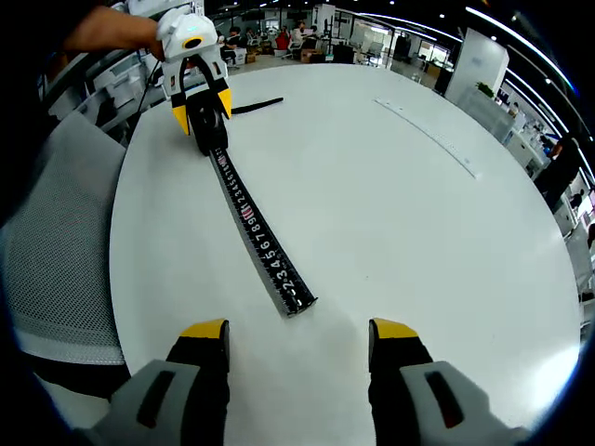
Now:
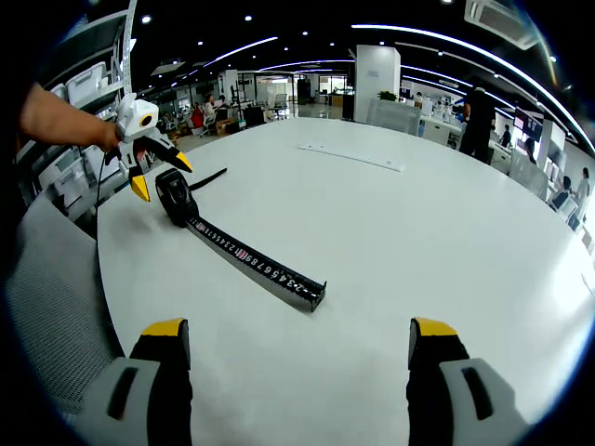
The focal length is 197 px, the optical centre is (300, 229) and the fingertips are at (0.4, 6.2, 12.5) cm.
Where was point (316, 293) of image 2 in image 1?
[303, 301]
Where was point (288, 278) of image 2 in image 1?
[282, 267]
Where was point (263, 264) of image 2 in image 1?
[263, 235]
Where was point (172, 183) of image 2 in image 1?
[199, 109]
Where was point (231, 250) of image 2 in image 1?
[238, 202]
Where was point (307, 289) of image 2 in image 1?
[296, 292]
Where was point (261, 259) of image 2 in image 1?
[264, 228]
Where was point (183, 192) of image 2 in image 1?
[211, 119]
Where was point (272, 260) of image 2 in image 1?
[274, 236]
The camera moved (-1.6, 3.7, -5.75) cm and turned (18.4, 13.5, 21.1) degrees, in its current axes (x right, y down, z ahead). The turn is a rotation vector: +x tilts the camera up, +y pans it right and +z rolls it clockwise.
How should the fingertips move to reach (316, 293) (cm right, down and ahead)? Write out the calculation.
In image 1: (303, 301)
Lens distortion: small
With the camera's turn undone = (303, 301) rotated by (-18.4, -13.5, -21.1) degrees = (297, 387)
Shift in y = 387 - 293 = 94 px
Pixels from centre = 387 - 229 = 158 px
Depth = (focal length × move down - pixels from centre × move ahead) / shift = (197 × 3.7 - 158 × (-5.75)) / 94 = (728.9 - (-908.5)) / 94 = 1637.4 / 94 = 17.4 cm
Right of the camera ≈ 1.5 cm
Down from the camera ≈ 5.8 cm
From the fingertips = (right, down, depth) - fingertips = (1.5, 5.8, 17.4) - (0.4, 6.2, 12.5) = (1.1, -0.4, 4.9) cm
Between the fingers? no
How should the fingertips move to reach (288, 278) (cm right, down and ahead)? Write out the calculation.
In image 1: (282, 267)
Lens distortion: small
With the camera's turn undone = (282, 267) rotated by (-18.4, -13.5, -21.1) degrees = (259, 356)
Shift in y = 356 - 278 = 78 px
Pixels from centre = 356 - 229 = 127 px
Depth = (focal length × move down - pixels from centre × move ahead) / shift = (197 × 3.7 - 127 × (-5.75)) / 78 = (728.9 - (-730.25)) / 78 = 1459.15 / 78 = 18.7 cm
Right of the camera = (x - centre x) × depth / focal length = (288 - 300) × 18.7 / 197 = -1.1 cm
Down from the camera = (y - centre y) × depth / focal length = (278 - 229) × 18.7 / 197 = 4.7 cm
From the fingertips = (right, down, depth) - fingertips = (-1.1, 4.7, 18.7) - (0.4, 6.2, 12.5) = (-1.5, -1.5, 6.2) cm
Between the fingers? no
